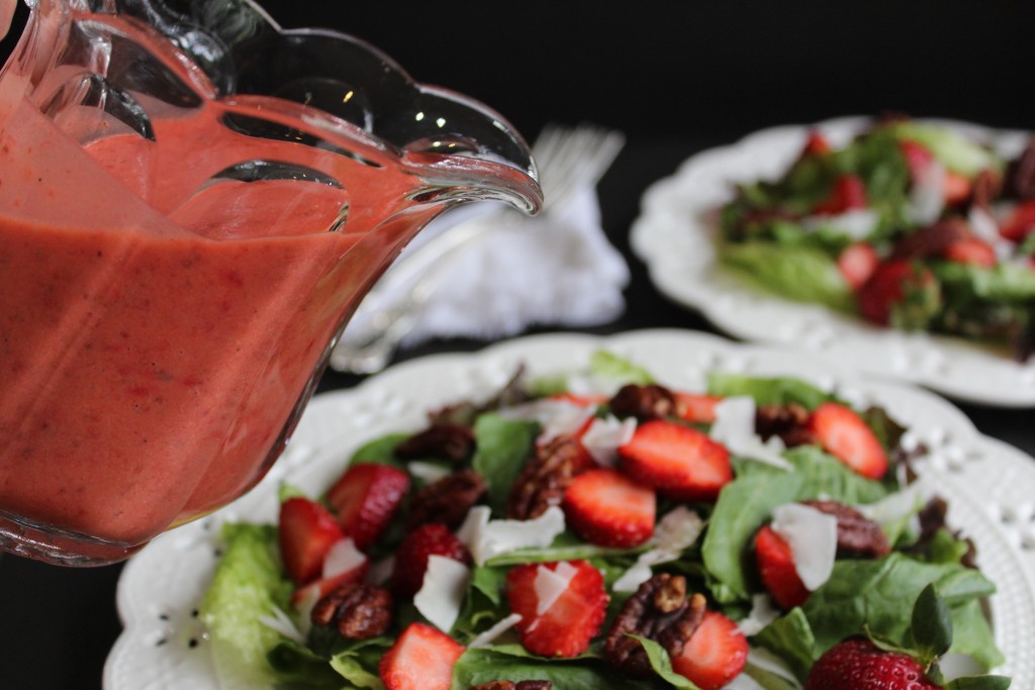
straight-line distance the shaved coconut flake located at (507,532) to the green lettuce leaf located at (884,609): 10.5 centimetres
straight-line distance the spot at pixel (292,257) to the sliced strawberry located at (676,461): 14.5 centimetres
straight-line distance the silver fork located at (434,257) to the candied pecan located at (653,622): 29.7 centimetres
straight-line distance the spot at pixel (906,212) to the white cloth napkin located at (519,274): 17.9 centimetres
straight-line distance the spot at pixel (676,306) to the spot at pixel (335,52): 28.4 centimetres
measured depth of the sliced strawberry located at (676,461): 48.6 centimetres
